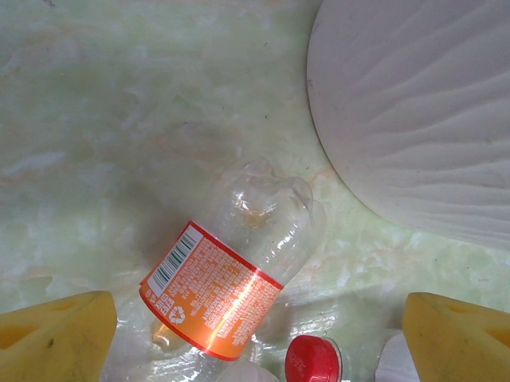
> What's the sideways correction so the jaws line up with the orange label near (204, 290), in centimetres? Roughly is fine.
Estimate: 2 cm left.
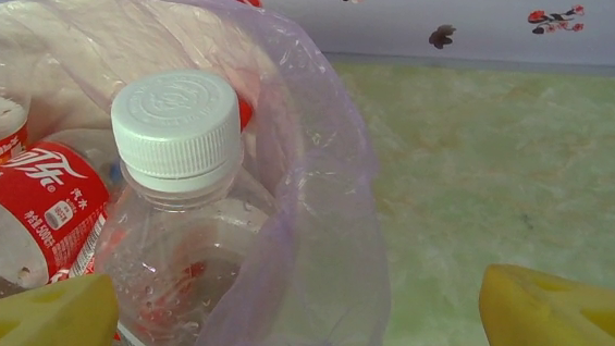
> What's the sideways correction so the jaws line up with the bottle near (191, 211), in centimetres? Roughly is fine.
Estimate: 3 cm left.
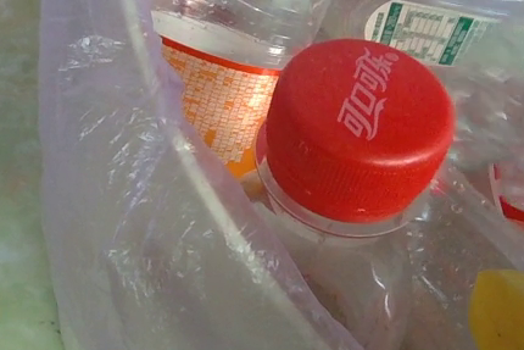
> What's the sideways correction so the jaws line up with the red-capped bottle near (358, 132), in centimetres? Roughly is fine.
Estimate: 2 cm right.
